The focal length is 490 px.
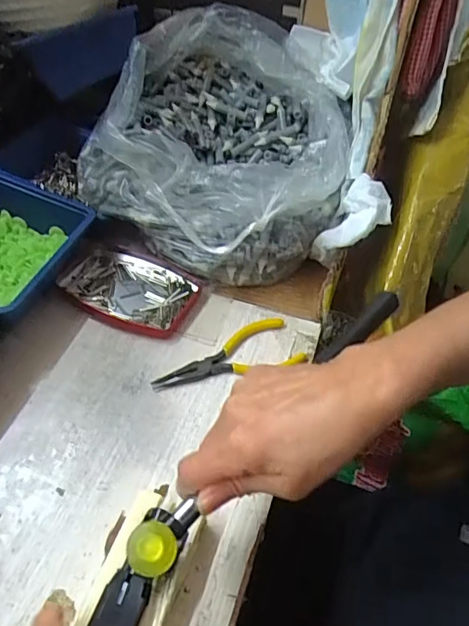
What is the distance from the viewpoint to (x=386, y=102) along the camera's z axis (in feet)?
1.479

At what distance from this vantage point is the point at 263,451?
24.5 centimetres

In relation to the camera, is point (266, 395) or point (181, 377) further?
point (181, 377)

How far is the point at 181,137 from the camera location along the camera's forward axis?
0.535m

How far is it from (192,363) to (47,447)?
0.125 metres

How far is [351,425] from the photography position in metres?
0.249

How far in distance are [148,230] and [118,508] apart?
0.797ft

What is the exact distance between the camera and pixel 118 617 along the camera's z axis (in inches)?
10.50

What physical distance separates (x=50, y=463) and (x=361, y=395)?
229 millimetres

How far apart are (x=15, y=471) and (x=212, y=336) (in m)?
0.185

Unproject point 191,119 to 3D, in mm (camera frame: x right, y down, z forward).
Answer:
(-49, -219, 553)

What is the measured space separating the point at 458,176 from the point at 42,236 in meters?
0.410

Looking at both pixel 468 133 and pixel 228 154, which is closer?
pixel 468 133

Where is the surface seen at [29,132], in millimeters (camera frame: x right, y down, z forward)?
(-226, -198, 538)

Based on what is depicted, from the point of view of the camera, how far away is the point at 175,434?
1.222 feet

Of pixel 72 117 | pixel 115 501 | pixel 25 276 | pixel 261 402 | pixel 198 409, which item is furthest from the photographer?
pixel 72 117

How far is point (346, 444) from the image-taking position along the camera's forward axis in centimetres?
24.8

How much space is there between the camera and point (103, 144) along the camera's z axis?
0.467 metres

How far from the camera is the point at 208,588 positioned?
306 mm

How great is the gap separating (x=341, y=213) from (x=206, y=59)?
274 mm

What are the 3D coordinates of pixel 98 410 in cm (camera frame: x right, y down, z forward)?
(-10.6, 7.6, 38.3)

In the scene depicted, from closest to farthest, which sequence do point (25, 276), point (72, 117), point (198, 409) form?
point (198, 409) < point (25, 276) < point (72, 117)

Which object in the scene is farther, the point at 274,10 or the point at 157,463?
the point at 274,10
